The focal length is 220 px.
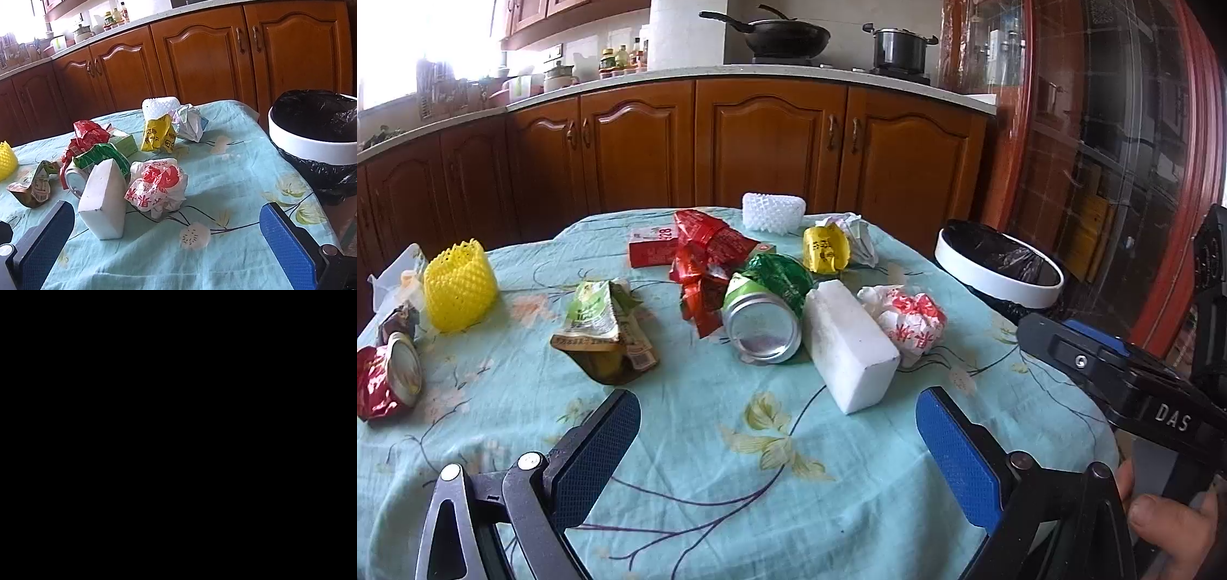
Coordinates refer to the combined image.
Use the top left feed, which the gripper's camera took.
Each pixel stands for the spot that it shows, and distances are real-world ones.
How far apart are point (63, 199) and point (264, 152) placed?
0.290m

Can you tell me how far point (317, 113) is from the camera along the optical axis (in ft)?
1.163

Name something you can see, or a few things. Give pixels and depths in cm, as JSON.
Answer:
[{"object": "red-and-white crumpled bag", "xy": [158, 183], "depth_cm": 20.1}, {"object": "black liner", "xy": [328, 132], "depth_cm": 35.5}, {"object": "white foam block", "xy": [104, 201], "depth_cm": 19.2}]

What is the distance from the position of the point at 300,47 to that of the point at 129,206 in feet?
2.807

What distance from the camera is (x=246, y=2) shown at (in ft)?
2.359

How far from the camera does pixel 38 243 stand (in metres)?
0.069

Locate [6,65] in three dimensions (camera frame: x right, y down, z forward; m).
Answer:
(-1.359, -0.625, 1.287)

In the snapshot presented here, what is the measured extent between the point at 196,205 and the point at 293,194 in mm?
102

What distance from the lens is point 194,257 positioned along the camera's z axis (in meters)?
0.172

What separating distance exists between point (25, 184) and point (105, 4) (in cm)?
180.6

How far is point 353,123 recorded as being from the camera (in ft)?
1.014

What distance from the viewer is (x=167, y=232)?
196 millimetres

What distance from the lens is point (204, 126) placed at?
387 millimetres

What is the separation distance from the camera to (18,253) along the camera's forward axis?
0.198 ft

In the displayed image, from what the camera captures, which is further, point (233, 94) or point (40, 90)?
point (40, 90)

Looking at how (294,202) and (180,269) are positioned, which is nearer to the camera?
(180,269)

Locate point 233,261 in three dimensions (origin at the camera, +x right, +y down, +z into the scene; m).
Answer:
(0.046, 0.095, 0.161)

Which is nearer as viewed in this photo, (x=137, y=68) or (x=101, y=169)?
(x=101, y=169)
